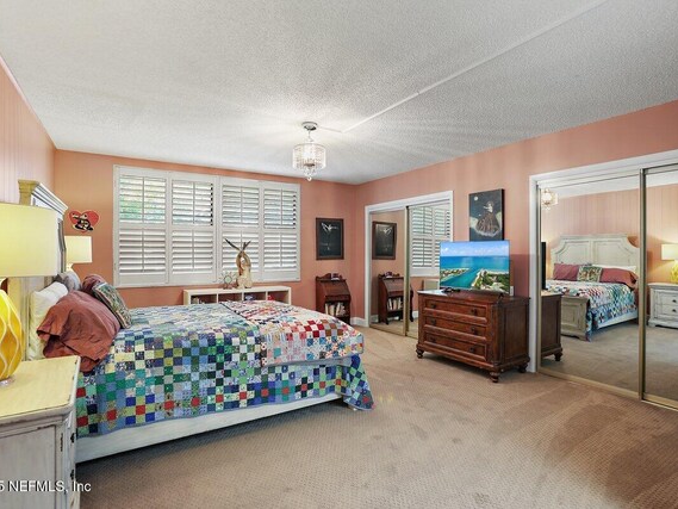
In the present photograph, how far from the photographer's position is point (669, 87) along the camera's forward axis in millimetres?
2750

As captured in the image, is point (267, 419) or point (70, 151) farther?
point (70, 151)

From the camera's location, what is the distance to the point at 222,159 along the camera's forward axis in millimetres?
4891

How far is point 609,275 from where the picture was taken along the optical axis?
3568 millimetres

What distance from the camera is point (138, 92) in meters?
2.88

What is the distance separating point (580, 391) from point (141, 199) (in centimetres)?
552

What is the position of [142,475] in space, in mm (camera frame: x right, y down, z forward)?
(-1138, 1276, 2122)

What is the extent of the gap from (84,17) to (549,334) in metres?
4.71

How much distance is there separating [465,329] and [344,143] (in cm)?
246

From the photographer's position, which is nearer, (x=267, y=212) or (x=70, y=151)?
(x=70, y=151)

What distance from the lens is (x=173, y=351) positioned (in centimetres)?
240

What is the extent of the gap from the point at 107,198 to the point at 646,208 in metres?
5.91

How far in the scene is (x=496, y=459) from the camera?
2261 mm

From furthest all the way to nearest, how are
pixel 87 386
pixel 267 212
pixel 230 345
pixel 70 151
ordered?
pixel 267 212, pixel 70 151, pixel 230 345, pixel 87 386

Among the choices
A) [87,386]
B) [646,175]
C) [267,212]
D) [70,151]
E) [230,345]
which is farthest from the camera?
[267,212]

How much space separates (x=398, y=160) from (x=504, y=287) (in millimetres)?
2146

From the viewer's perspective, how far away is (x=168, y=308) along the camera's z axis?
3.65m

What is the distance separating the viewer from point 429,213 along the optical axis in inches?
235

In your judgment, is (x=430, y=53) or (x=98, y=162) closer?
(x=430, y=53)

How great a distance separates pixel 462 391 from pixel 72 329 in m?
3.09

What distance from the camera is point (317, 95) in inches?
114

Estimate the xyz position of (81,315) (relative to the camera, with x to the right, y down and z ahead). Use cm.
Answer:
(-155, 37, 221)

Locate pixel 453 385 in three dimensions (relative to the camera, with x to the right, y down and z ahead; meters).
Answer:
(1.11, 1.27, 3.52)
